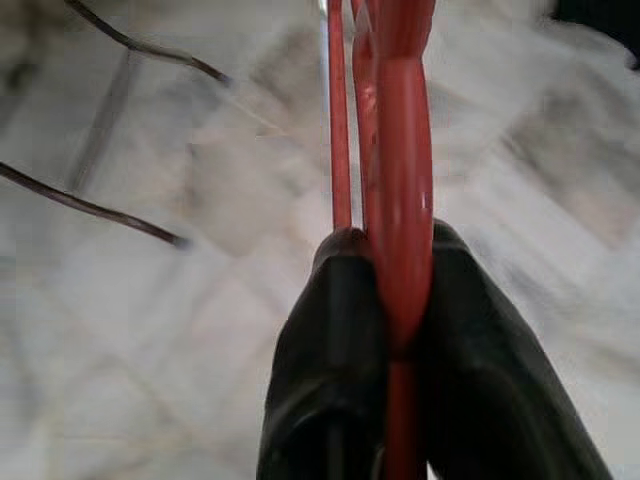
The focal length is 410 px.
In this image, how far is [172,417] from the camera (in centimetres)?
77.2

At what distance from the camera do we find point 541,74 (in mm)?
928

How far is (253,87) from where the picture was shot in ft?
3.310

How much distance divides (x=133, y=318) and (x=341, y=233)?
84.4cm

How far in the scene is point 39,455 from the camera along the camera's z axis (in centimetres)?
77.7

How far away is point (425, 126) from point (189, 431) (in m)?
0.844

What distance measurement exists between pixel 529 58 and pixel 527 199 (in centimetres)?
37.3

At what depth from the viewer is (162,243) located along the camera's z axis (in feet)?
2.787

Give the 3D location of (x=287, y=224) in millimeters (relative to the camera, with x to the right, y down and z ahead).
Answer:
(-68, -22, 839)

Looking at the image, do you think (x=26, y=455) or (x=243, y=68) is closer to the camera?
(x=26, y=455)

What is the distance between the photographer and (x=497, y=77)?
3.069 feet

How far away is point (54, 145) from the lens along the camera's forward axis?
97.2cm

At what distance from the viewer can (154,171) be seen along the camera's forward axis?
0.916 m

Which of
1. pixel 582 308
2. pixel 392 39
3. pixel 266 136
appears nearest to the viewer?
pixel 392 39

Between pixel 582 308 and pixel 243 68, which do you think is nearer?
pixel 582 308

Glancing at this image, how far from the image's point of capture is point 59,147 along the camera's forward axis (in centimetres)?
96.7

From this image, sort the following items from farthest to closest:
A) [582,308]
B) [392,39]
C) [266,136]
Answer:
[266,136] > [582,308] > [392,39]

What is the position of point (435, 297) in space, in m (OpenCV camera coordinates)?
(0.017, 0.009, 0.061)

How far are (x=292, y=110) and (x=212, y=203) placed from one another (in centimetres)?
29.6

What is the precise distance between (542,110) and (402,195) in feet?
3.265

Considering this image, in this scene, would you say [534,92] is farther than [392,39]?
Yes

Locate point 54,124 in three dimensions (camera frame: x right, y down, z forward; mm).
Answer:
(-661, -276, 1003)

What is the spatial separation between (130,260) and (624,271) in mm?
980
